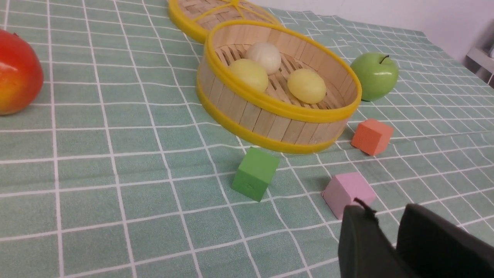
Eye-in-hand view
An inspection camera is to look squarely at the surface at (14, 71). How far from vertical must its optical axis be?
Roughly 49°

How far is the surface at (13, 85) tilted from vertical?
Roughly 18°

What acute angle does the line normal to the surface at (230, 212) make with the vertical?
Roughly 0°

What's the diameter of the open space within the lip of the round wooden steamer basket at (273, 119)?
Roughly 0.207m

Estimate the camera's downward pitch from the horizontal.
Roughly 38°

